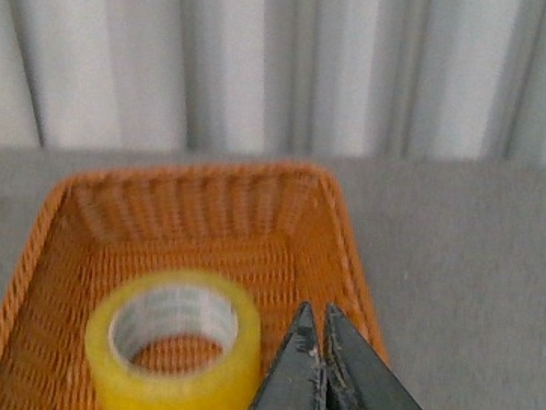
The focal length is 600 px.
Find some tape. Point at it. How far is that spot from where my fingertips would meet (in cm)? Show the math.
Where the fingertips would meet: at (299, 316), depth ≈ 10.0 cm
Tape: at (159, 409), depth ≈ 34.3 cm
Ahead = object depth − fingertip depth = 34.3 − 10.0 = 24.3 cm
Right of the fingertips ≈ -6.1 cm
Down from the fingertips ≈ 10.8 cm
Distance = √(ahead² + right² + down²) = √(24.3² + (-6.1)² + 10.8²) = 27.3 cm
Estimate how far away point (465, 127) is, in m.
0.678
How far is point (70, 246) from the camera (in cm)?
49.9
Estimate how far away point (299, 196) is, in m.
0.539
